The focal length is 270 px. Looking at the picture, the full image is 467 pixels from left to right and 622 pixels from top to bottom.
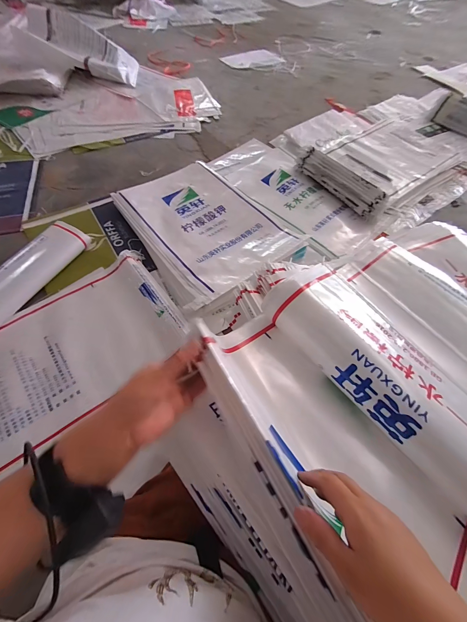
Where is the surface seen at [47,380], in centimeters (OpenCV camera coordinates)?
(-59.9, 22.4, 85.4)

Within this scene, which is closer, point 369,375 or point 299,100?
point 369,375

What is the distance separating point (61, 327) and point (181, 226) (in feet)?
2.030

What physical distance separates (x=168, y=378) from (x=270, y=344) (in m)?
0.286

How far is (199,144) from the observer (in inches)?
64.45

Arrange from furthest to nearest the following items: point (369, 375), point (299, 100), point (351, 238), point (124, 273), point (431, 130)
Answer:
point (299, 100)
point (431, 130)
point (351, 238)
point (124, 273)
point (369, 375)

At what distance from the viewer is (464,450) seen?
0.420 metres

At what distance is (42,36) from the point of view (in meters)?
1.825

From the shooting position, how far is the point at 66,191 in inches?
52.33

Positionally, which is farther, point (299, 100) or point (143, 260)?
point (299, 100)

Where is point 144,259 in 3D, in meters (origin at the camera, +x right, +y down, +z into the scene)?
(-0.376, -0.216, 1.122)

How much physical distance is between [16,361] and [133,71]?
88.99 inches

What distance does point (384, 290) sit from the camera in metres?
0.776

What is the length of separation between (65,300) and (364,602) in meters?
1.096

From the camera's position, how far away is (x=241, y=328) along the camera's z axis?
0.567 metres

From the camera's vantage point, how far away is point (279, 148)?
1.615 meters

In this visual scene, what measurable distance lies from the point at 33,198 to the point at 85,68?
4.210 feet

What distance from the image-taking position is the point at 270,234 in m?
1.158

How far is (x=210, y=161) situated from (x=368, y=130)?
1.073 m

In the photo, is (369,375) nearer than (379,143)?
Yes

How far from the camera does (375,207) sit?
1264 mm

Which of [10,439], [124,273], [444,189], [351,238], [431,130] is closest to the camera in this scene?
[10,439]

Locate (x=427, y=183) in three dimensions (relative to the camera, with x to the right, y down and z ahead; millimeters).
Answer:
(1080, -711, 1480)
